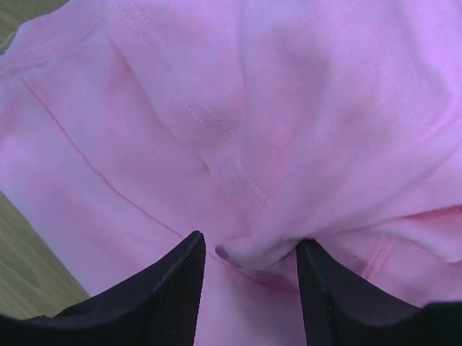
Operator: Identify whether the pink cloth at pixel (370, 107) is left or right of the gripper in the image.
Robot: Right.
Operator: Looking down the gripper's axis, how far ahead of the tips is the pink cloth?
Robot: 13 mm.
